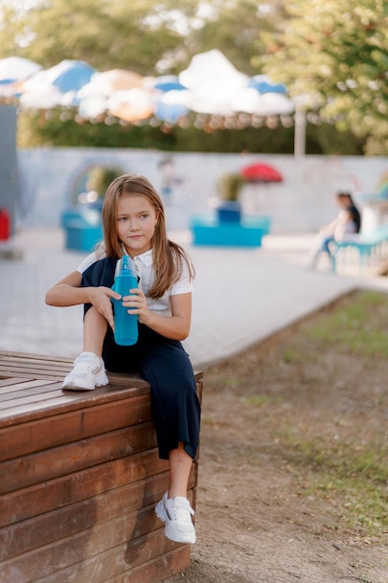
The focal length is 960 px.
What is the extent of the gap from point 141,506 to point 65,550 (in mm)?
387

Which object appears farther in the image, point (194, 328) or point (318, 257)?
point (318, 257)

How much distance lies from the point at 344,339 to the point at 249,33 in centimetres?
2959

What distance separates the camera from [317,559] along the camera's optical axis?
12.8 feet

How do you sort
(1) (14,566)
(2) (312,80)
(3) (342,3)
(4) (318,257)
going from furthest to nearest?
(4) (318,257) → (2) (312,80) → (3) (342,3) → (1) (14,566)

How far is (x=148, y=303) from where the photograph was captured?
3439mm

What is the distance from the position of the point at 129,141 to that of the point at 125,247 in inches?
1244

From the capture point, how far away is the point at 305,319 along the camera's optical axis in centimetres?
1057

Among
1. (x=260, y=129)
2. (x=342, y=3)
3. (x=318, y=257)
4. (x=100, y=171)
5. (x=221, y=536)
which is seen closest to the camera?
(x=221, y=536)

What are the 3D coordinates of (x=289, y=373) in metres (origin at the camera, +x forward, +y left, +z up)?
(7.88, -0.79, -0.68)

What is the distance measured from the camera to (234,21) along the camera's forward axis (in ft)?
120

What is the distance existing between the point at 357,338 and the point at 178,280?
639cm

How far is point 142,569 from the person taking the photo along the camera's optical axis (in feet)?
11.0

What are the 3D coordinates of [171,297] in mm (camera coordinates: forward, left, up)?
(3406, 82, -20)

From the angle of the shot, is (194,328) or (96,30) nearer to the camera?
(194,328)

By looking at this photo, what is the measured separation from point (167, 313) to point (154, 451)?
1.63 feet

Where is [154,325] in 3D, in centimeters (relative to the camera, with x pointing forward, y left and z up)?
(327, 13, -12)

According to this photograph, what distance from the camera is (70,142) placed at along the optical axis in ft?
114

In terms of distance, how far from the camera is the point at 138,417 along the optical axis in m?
3.22

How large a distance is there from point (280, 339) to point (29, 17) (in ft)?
19.7

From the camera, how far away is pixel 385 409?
6749 millimetres

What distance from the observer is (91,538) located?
121 inches
